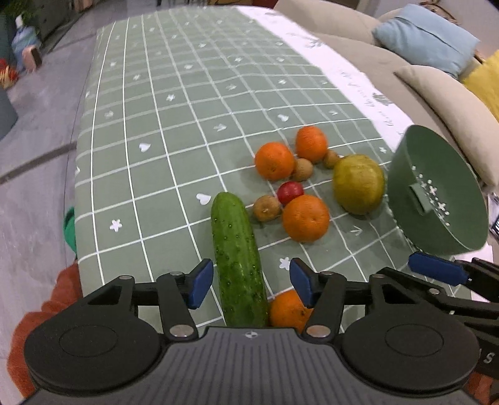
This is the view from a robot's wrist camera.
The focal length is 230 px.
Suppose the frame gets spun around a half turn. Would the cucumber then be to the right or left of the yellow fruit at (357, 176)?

right

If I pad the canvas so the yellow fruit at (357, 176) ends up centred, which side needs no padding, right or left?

left

